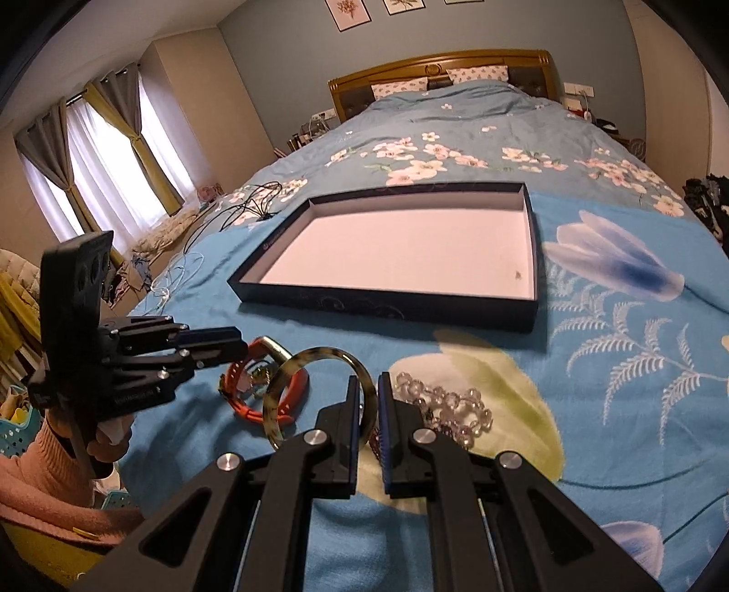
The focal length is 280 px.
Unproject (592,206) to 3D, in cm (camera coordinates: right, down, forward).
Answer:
(27.0, -13.1, 23.4)

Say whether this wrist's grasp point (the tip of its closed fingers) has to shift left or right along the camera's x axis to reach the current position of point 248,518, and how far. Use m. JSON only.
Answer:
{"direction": "left", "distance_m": 0.033}

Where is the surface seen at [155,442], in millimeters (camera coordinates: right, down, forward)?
(-208, 125, 195)

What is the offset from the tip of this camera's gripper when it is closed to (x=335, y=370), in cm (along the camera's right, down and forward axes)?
(-2.4, 0.4, 7.0)

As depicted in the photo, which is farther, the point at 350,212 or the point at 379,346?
the point at 350,212

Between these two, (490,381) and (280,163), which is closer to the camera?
(490,381)

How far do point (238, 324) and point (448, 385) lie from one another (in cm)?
22.0

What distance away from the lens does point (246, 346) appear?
19.2 cm

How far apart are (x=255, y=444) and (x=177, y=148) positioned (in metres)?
3.011

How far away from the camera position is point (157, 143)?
1.702 metres

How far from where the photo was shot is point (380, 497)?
0.422 feet

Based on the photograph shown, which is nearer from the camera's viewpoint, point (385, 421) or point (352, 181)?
point (385, 421)

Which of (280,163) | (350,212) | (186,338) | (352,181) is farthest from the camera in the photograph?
(280,163)

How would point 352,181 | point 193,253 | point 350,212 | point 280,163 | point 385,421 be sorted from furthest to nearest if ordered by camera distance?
point 280,163, point 352,181, point 193,253, point 350,212, point 385,421

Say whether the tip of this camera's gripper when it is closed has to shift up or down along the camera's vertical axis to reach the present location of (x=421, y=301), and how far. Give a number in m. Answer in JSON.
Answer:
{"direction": "up", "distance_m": 0.046}

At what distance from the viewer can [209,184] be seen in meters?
2.179

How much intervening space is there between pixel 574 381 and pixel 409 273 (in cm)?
16.5

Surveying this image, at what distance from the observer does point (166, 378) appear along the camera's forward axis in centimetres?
13.1

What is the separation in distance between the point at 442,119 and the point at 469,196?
42.12 inches

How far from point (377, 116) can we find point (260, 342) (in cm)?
174.1

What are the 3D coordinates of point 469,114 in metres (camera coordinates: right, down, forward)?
(0.540, -1.058, 1.114)

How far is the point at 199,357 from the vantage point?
0.166 metres

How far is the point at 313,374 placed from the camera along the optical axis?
0.203 meters

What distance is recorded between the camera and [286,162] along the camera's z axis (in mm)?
1195

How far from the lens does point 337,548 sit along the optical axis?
0.368 ft

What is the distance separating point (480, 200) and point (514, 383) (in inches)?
8.85

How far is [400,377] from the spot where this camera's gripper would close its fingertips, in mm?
52
